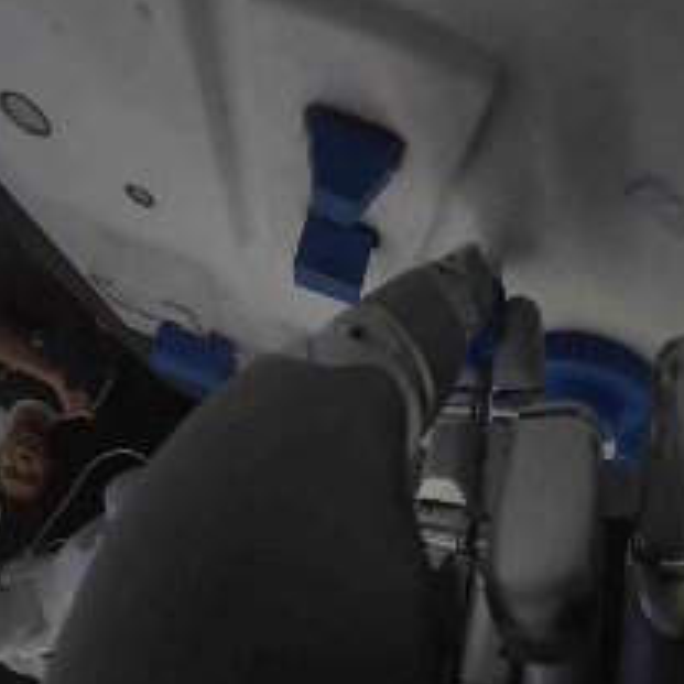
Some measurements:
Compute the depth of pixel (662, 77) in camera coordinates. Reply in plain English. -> The camera is 6.8 cm from pixel (662, 77).
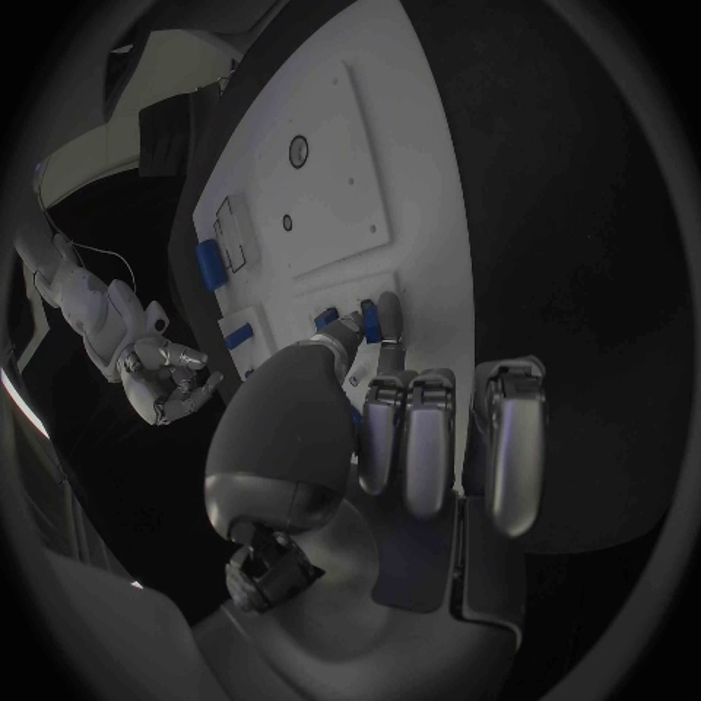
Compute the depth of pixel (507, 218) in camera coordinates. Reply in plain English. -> The camera is 8.8 cm from pixel (507, 218).
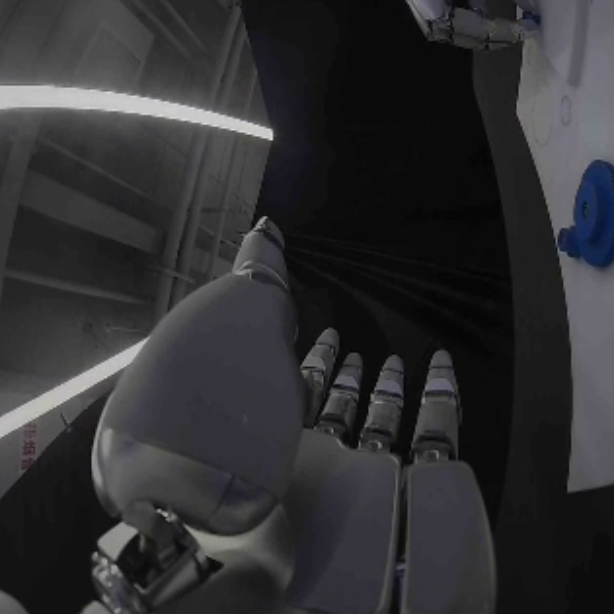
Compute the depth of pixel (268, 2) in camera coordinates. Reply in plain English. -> The camera is 93.4 cm from pixel (268, 2).
